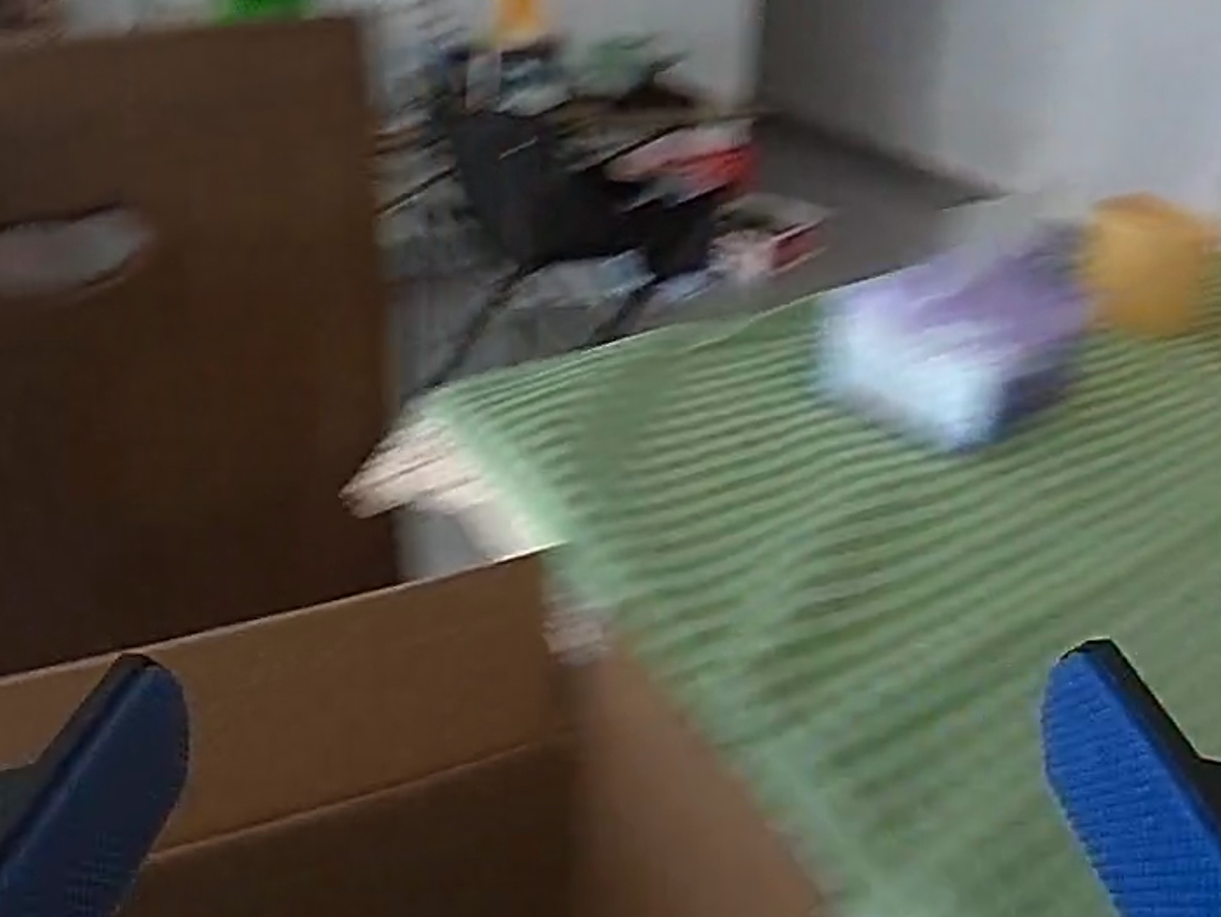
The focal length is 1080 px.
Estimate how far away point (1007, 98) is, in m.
3.35
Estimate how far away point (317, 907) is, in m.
0.39
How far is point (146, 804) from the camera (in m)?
0.09
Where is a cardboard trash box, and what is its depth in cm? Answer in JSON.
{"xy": [444, 851], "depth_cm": 41.4}
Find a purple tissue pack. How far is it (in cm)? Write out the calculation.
Pixel: (955, 348)
Edge pixels: (932, 262), (981, 445)
Size in the image = sqrt((981 - 932)^2 + (445 - 262)^2) = 189 px
Physical size: about 9.3 cm
Distance = focal length * physical size / size in the image = 1080 * 9.3 / 189 = 53.1 cm
